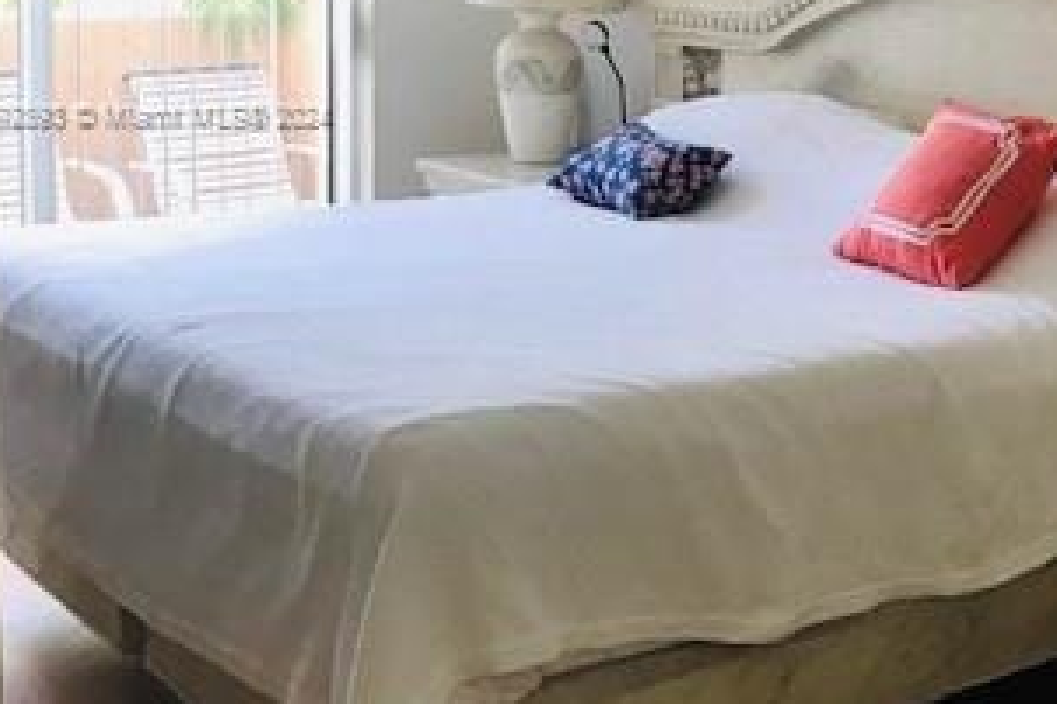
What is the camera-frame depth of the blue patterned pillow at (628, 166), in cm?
360.7
